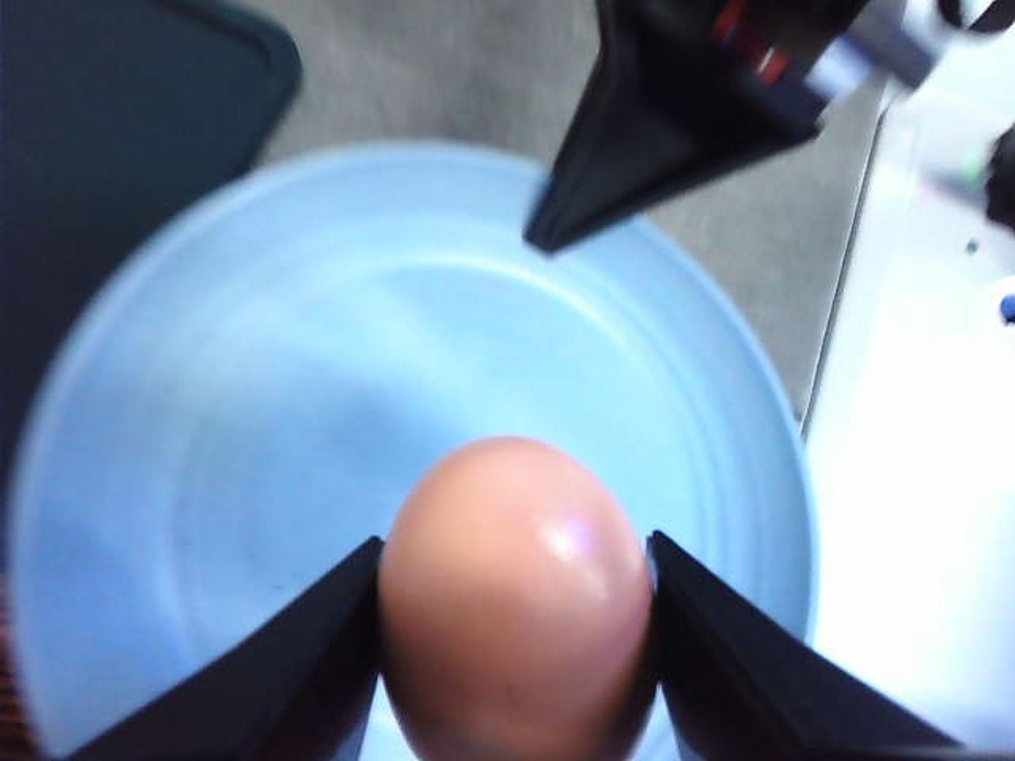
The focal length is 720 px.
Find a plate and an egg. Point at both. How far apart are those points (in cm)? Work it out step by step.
Plate: pixel (351, 316), depth ≈ 22.8 cm
Egg: pixel (516, 587), depth ≈ 9.3 cm
Difference in the image plane ≈ 7.2 cm
Depth difference = 22.8 − 9.3 = 13.5 cm
Total distance = √(difference in the image plane² + depth difference²) = √(7.2² + 13.5²) = 15.3 cm
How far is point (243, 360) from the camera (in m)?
0.215
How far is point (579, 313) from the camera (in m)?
0.240
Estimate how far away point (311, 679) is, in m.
0.085
